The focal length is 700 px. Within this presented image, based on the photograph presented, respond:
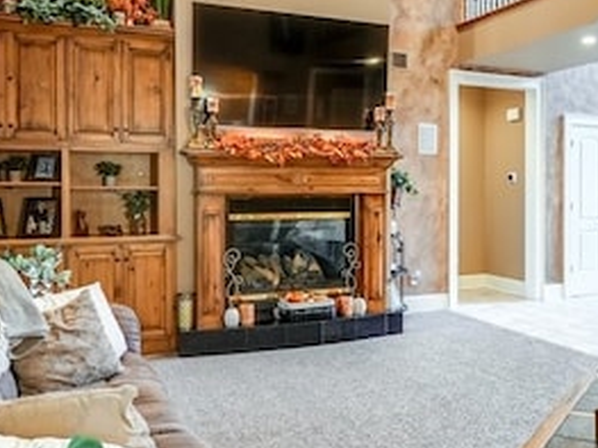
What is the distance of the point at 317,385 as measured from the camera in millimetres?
4671

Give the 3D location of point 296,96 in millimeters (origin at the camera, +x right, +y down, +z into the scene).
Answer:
(15, -1091, 6054)

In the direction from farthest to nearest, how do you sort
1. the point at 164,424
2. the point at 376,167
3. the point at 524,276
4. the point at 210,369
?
the point at 524,276, the point at 376,167, the point at 210,369, the point at 164,424

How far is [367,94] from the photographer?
20.5ft

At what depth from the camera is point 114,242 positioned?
5629 mm

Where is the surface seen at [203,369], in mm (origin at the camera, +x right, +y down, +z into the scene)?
(-638, 1034, 5216)

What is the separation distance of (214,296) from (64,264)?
3.60 feet

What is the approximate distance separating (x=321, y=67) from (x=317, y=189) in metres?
1.08

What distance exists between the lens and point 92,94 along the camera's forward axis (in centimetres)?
563

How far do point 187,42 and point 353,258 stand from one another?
7.46ft

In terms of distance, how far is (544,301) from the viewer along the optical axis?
24.6 ft

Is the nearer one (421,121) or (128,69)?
(128,69)

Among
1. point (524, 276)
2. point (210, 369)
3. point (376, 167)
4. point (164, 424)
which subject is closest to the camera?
point (164, 424)

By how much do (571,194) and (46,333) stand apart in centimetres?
623

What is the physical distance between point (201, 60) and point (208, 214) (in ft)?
4.04

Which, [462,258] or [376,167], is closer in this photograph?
[376,167]

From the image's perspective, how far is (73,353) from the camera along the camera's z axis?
316 centimetres

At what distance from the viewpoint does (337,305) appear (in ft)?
19.9

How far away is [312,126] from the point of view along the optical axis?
6125 millimetres

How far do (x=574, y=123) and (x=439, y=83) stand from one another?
5.92 ft

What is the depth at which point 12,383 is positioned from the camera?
115 inches

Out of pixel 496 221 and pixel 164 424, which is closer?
pixel 164 424

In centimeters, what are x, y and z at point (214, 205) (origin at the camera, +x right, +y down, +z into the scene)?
(-62, -15, 576)
